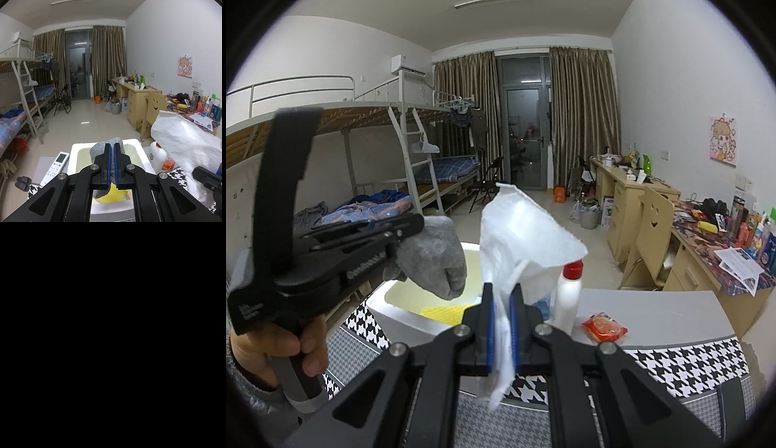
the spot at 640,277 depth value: 1.27 metres
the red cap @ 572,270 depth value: 0.27 metres
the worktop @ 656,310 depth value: 0.35 metres
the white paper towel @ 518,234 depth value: 0.13 metres
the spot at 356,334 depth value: 0.34 metres
